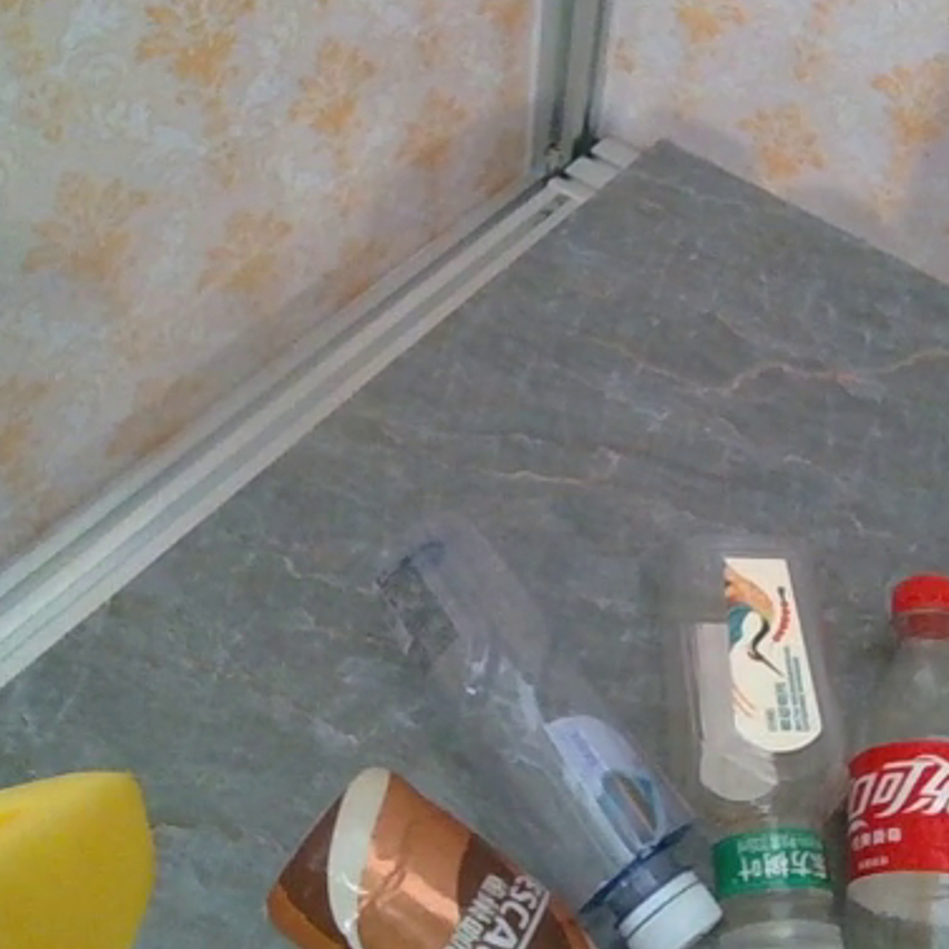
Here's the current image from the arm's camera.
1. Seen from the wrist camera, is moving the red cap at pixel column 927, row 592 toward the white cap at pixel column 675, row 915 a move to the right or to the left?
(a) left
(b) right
(a) left
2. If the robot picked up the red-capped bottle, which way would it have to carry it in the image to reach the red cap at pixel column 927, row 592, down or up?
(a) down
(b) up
(b) up
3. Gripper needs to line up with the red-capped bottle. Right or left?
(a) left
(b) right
(b) right
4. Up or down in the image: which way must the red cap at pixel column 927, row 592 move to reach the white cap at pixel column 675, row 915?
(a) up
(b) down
(b) down
